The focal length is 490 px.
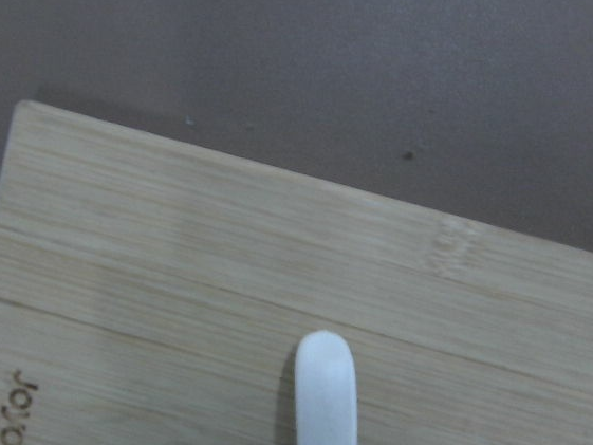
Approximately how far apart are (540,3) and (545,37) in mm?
11

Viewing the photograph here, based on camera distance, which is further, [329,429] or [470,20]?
[470,20]

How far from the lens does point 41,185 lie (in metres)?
0.15

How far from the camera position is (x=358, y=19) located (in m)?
0.16

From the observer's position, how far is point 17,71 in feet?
0.54

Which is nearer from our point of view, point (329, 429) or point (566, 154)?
point (329, 429)

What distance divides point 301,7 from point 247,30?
0.064ft

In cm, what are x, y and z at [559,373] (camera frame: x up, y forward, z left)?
(-4.7, 15.3, -8.2)

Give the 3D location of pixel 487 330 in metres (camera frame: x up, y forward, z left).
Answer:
(-0.033, 0.152, -0.059)

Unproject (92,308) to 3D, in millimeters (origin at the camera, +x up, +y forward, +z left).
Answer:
(-27, 151, 64)

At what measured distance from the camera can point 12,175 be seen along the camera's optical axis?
0.15 m

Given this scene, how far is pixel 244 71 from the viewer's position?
6.50 inches

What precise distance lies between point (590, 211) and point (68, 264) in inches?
6.74

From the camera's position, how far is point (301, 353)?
147mm

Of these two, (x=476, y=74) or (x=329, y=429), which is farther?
(x=476, y=74)

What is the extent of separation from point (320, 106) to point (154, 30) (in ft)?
0.20

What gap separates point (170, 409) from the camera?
0.15 metres

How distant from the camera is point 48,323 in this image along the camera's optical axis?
0.495 feet

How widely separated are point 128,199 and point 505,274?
11.9 centimetres

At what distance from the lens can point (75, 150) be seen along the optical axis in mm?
150
